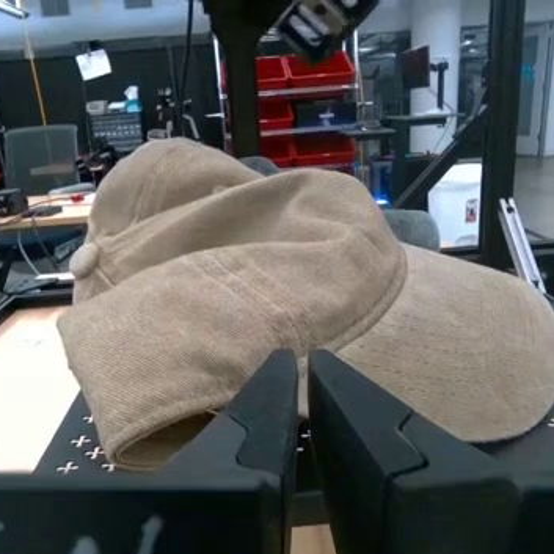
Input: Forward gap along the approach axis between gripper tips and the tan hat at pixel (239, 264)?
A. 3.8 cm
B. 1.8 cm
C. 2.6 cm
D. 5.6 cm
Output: D.
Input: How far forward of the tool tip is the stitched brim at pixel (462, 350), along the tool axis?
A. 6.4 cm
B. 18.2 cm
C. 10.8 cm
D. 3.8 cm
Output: A.
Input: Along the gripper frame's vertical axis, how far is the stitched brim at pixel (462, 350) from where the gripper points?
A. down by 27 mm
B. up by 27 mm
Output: A.
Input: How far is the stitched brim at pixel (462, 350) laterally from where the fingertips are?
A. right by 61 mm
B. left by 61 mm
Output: A.
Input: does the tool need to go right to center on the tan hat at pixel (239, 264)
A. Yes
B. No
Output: B.
